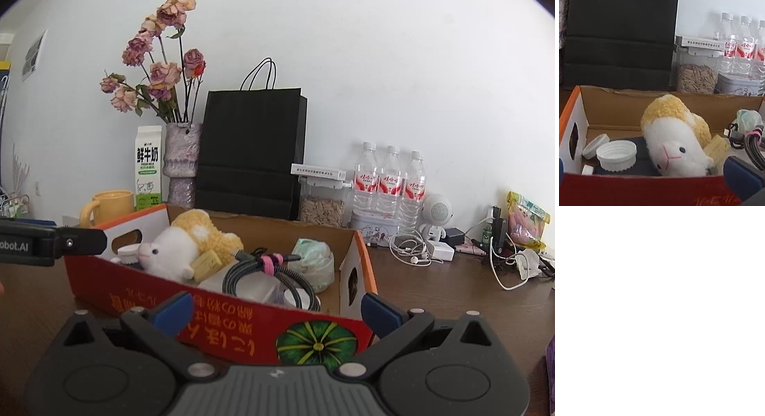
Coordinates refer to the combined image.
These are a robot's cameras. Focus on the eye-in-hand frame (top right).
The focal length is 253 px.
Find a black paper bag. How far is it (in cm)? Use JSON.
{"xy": [622, 23], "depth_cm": 56.3}
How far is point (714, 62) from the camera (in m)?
0.601
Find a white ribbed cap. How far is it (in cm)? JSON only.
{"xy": [616, 156], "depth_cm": 23.9}
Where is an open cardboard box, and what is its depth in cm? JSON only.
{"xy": [679, 202], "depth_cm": 18.6}
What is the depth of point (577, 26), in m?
0.557
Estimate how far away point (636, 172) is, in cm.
23.4
